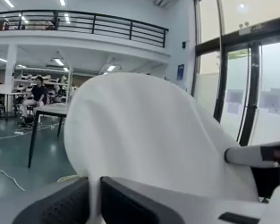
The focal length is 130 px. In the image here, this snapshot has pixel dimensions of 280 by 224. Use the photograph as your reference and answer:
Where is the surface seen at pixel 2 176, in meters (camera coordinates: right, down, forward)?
(-1.286, 0.668, 0.787)

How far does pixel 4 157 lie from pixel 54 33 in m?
3.605

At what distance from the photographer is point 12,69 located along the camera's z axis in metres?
2.752

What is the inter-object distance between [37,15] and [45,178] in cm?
483.8

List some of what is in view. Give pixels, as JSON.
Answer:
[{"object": "cushion", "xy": [149, 130]}]

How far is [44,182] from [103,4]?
16.992ft

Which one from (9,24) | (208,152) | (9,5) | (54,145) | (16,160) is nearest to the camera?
(208,152)

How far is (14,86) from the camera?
3.010m

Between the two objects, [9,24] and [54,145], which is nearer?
[54,145]

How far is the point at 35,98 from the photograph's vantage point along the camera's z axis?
2.811 m

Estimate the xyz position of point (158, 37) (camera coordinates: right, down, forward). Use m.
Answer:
(0.764, -2.558, 4.552)

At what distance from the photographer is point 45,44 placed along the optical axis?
9.902ft

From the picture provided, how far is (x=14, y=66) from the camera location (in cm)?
279.3

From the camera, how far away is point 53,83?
342.2 cm

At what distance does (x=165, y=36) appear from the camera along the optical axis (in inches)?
182.24

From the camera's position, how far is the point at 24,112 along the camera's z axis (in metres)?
2.609

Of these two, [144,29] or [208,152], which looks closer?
[208,152]

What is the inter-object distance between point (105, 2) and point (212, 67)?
3837 mm
